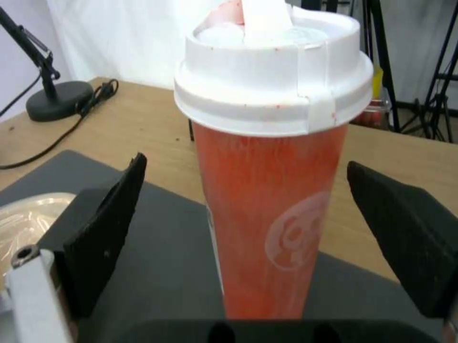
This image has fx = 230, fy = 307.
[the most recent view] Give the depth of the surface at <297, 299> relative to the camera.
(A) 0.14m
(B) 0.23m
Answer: (A) 0.14m
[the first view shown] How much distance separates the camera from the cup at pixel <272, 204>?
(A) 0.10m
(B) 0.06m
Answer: (A) 0.10m
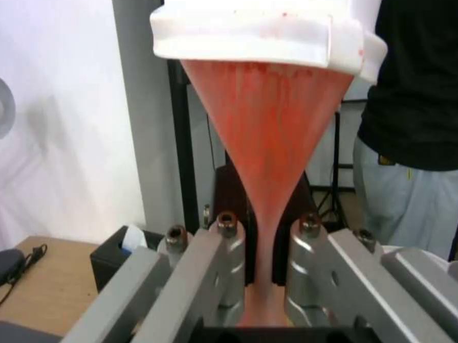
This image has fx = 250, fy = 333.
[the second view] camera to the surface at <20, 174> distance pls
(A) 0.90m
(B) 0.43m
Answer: (A) 0.90m
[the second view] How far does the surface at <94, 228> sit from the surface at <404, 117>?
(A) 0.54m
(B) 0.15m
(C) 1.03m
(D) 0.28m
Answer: (C) 1.03m
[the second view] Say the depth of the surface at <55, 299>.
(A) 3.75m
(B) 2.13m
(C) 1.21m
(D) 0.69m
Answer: (D) 0.69m
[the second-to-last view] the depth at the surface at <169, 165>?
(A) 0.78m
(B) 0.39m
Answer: (B) 0.39m
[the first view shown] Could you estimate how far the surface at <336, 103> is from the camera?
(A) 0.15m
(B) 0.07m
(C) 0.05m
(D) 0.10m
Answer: (B) 0.07m
